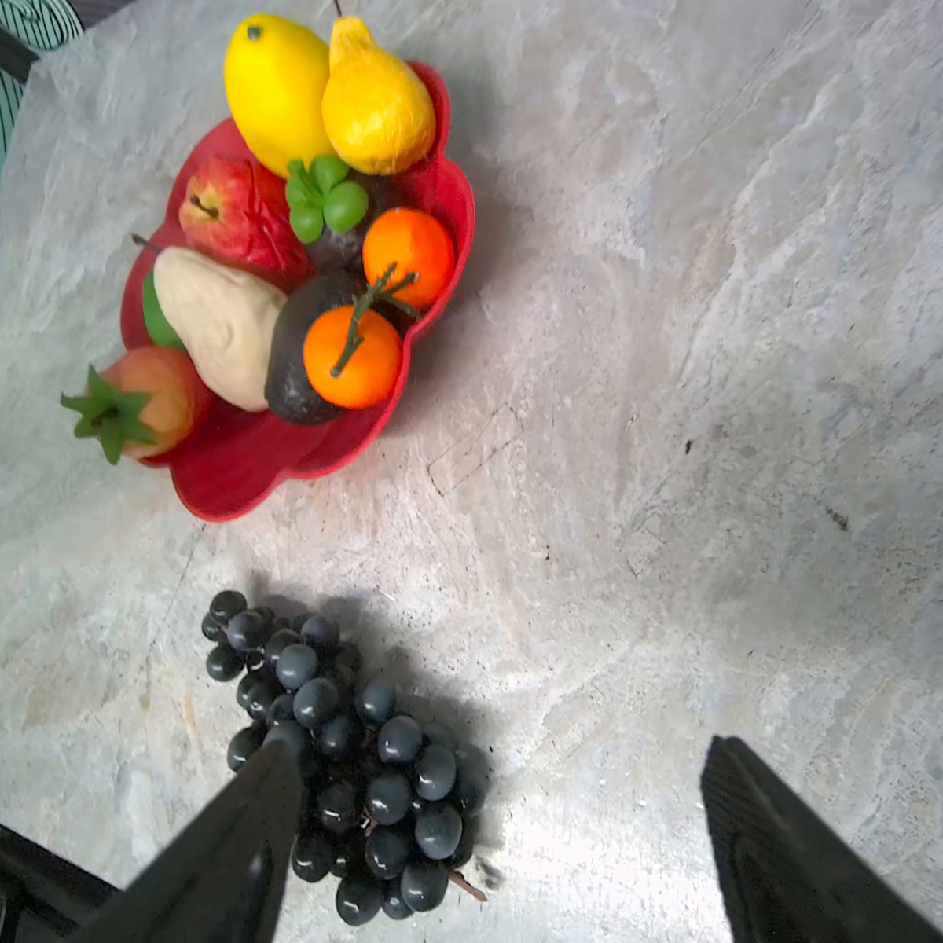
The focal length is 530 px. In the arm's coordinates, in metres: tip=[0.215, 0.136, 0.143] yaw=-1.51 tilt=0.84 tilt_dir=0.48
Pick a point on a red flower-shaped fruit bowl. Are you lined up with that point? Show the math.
Red flower-shaped fruit bowl: at (246, 466)
Going straight down, the gripper lands at: (634, 686)
Gap right in the picture ≈ -0.203 m
Gap up in the picture ≈ 0.105 m
Picture right, in the arm's axes = (cos(yaw), sin(yaw)) = (cos(-1.51), sin(-1.51)) = (0.061, -0.998)
Picture up, in the arm's axes = (-sin(yaw), cos(yaw)) = (0.998, 0.061)
Move = gap right × picture right + gap up × picture up = -0.203 × (0.061, -0.998) + 0.105 × (0.998, 0.061) = (0.092, 0.209) m
Target = tip + move = (0.215, 0.136) + (0.092, 0.209) = (0.307, 0.345) m
Length of the move = √(0.092² + 0.209²) = 0.228 m
Lined up (within 0.02 m)? 0.228 ≥ 0.02, so no
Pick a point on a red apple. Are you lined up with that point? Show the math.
Red apple: at (232, 209)
Going straight down, the gripper lands at: (634, 686)
Gap right in the picture ≈ -0.187 m
Gap up in the picture ≈ 0.228 m
Picture right, in the arm's axes = (cos(yaw), sin(yaw)) = (cos(-1.51), sin(-1.51)) = (0.061, -0.998)
Picture up, in the arm's axes = (-sin(yaw), cos(yaw)) = (0.998, 0.061)
Move = gap right × picture right + gap up × picture up = -0.187 × (0.061, -0.998) + 0.228 × (0.998, 0.061) = (0.216, 0.201) m
Target = tip + move = (0.215, 0.136) + (0.216, 0.201) = (0.431, 0.337) m
Length of the move = √(0.216² + 0.201²) = 0.295 m
Lined up (within 0.02 m)? 0.295 ≥ 0.02, so no
